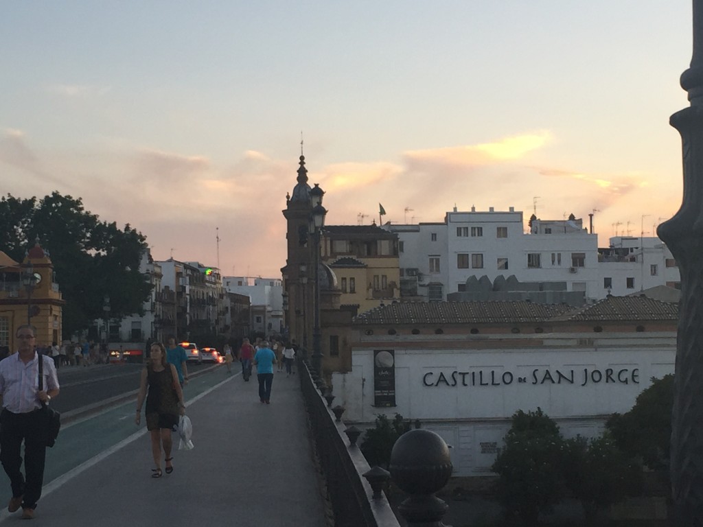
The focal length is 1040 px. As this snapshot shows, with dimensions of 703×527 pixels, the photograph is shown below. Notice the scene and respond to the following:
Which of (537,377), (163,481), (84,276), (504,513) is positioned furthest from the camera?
(84,276)

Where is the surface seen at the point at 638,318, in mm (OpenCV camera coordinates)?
(18594, 3577, 67312)

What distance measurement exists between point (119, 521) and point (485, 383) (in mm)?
58169

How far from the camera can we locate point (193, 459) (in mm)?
13875

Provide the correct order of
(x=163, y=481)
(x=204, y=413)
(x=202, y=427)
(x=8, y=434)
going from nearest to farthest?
1. (x=8, y=434)
2. (x=163, y=481)
3. (x=202, y=427)
4. (x=204, y=413)

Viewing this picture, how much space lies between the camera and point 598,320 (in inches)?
2660

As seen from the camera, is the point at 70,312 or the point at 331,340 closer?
the point at 331,340

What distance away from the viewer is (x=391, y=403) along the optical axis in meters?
64.4

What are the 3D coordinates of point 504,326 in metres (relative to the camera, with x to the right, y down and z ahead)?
(10.05, 4.11, 68.12)

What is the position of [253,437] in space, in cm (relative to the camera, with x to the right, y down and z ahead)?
(-160, 284, 1700)

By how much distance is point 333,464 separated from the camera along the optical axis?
9266 mm

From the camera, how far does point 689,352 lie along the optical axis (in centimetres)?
324

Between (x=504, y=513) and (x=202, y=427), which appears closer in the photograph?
(x=202, y=427)

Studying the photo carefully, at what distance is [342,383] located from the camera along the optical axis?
63.7 m

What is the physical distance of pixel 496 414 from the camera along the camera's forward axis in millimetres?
65875

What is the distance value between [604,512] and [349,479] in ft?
160

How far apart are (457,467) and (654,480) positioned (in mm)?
10814

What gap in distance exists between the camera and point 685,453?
3230 mm

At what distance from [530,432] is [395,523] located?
5428 centimetres

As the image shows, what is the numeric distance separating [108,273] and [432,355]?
27.7m

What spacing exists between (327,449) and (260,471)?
2297mm

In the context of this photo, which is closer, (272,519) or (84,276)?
(272,519)

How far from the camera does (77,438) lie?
17.3 meters
